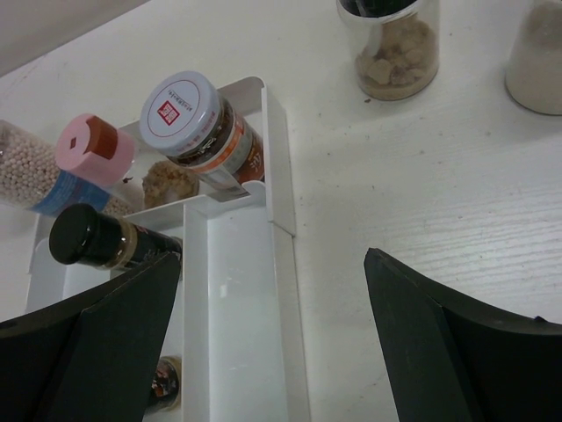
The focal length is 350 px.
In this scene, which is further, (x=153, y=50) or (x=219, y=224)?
(x=153, y=50)

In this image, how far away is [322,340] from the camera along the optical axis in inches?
9.59

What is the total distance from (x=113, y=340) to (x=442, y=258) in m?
0.204

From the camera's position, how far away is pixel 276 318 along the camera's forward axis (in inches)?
10.22

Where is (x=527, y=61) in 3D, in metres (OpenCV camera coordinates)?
(0.150, -0.093, 0.208)

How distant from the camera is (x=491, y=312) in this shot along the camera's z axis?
78mm

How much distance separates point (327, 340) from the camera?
24.2cm

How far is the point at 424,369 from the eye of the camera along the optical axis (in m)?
0.087

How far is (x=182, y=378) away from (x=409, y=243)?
187mm

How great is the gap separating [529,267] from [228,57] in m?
0.335

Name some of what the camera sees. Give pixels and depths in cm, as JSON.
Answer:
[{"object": "pink-capped bottle", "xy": [93, 145], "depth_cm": 24.0}, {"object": "white printed lid", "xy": [189, 110], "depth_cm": 22.8}]

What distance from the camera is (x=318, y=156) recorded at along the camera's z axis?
292 millimetres

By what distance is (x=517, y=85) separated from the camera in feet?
0.749

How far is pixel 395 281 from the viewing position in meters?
0.107

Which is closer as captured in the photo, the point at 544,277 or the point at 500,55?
the point at 544,277

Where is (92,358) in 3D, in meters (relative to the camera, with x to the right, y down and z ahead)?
(-0.046, 0.035, 0.082)

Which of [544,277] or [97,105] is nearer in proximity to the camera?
[544,277]

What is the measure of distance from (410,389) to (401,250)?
154 millimetres
